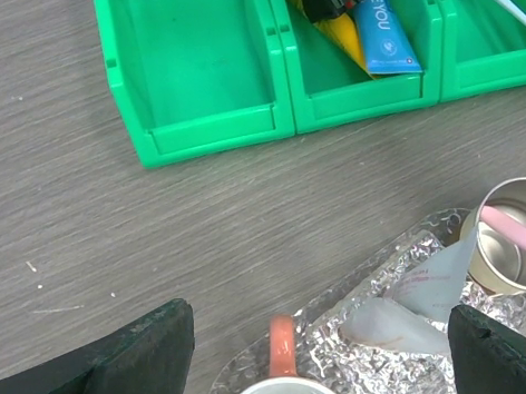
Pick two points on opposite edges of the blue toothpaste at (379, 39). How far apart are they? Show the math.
True span ≈ 3.4 cm
Edge pixels: (363, 47), (402, 28)
Apparent span = √((402 − 363)² + (47 − 28)²) = 43 px
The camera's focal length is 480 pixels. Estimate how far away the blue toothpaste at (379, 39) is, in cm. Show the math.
Depth = focal length × true span / apparent span = 480 × 3.4 / 43 = 38.0 cm
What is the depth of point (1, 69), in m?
0.40
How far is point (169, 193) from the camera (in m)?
0.39
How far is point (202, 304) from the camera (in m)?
0.37
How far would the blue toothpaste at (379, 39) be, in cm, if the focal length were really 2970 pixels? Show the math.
Depth = focal length × true span / apparent span = 2970 × 3.4 / 43 = 234.8 cm
